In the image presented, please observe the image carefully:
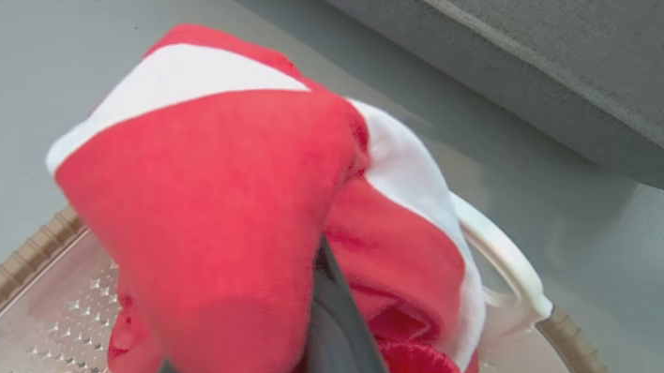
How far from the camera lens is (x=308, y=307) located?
0.070 metres

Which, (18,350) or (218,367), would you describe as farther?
(18,350)

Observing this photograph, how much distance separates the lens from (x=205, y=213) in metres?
0.069

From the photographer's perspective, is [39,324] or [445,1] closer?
[39,324]

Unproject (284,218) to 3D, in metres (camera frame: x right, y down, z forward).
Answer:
(-0.007, 0.005, 0.072)

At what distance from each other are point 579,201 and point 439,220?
33.9 centimetres

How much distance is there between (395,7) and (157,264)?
0.999ft

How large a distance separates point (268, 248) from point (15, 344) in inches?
6.54

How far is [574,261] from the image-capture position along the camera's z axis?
15.39 inches

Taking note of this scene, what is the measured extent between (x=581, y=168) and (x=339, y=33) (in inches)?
9.43

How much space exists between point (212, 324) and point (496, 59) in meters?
0.305

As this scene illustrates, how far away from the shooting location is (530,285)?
0.621ft

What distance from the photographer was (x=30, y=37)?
348 millimetres

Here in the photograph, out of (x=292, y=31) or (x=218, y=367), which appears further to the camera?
(x=292, y=31)

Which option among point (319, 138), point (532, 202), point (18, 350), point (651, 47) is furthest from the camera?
point (532, 202)

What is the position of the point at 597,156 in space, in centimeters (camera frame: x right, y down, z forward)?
(18.9, -2.2, 35.9)

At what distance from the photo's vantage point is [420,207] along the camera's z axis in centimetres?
12.3

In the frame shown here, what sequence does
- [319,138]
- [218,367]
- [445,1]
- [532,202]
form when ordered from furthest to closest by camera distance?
[532,202] → [445,1] → [319,138] → [218,367]

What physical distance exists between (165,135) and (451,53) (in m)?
0.300

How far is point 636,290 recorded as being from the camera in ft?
1.293

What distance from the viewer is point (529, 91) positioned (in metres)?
0.332

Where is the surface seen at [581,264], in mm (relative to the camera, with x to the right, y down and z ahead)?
(194, 62, 391)

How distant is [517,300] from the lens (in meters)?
0.198
